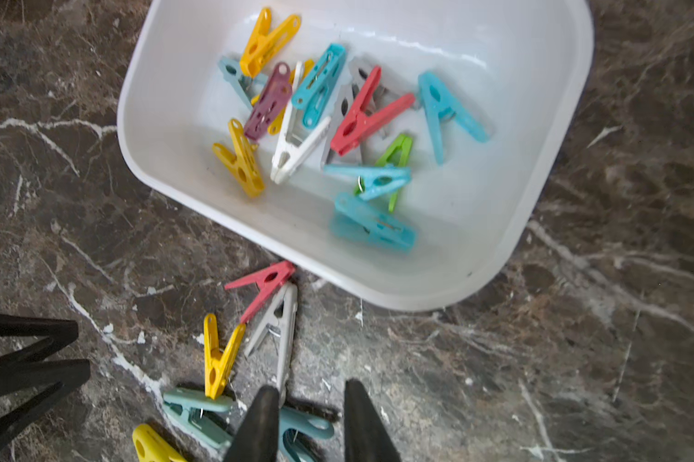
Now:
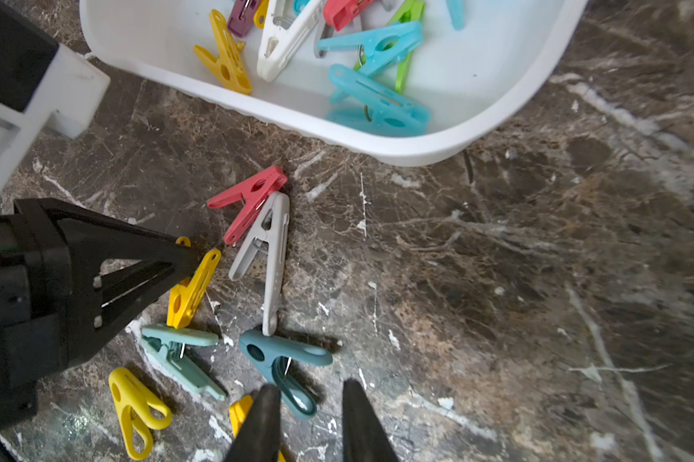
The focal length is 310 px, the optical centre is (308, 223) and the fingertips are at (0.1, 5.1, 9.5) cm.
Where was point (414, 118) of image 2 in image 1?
[403, 241]
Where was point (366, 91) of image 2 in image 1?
[364, 216]
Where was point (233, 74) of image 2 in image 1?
[249, 176]
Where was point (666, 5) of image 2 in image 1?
[596, 168]
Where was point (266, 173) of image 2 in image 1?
[278, 267]
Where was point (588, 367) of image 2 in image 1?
[534, 447]
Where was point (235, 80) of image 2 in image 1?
[250, 181]
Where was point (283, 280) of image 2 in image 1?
[291, 358]
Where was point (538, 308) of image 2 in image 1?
[498, 398]
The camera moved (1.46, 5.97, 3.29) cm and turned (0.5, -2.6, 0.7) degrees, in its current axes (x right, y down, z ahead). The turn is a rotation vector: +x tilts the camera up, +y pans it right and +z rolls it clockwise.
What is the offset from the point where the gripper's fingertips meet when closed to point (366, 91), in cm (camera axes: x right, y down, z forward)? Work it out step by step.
Same point in image 1: (364, 216)
Lens distortion: small
Corrected for the turn = (364, 216) rotated by (-0.5, 2.6, -0.7) degrees = (379, 218)
Shift in y = 218 − 91 = 127 px
Pixels from centre = 218 − 223 = -5 px
Depth = (focal length × move down − pixels from centre × move ahead) ÷ shift = (310 × 5.97 − (-5) × 3.29) ÷ 127 = (1850.7 − (-16.45)) ÷ 127 = 1867.15 ÷ 127 = 14.7 cm
Right of the camera ≈ 2.7 cm
Down from the camera ≈ -5.9 cm
From the fingertips = (right, down, depth) − fingertips = (2.7, -5.9, 14.7) − (0.1, 5.1, 9.5) = (2.6, -11.0, 5.2) cm
Between the fingers? no
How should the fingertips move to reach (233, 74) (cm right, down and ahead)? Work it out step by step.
Same point in image 1: (249, 176)
Lens distortion: small
Corrected for the turn = (249, 176) rotated by (-0.5, 2.6, -0.7) degrees = (263, 180)
Shift in y = 180 − 74 = 106 px
Pixels from centre = 180 − 223 = -43 px
Depth = (focal length × move down − pixels from centre × move ahead) ÷ shift = (310 × 5.97 − (-43) × 3.29) ÷ 106 = (1850.7 − (-141.47)) ÷ 106 = 1992.17 ÷ 106 = 18.8 cm
Right of the camera ≈ -4.6 cm
Down from the camera ≈ -8.5 cm
From the fingertips = (right, down, depth) − fingertips = (-4.6, -8.5, 18.8) − (0.1, 5.1, 9.5) = (-4.7, -13.6, 9.3) cm
Between the fingers? no
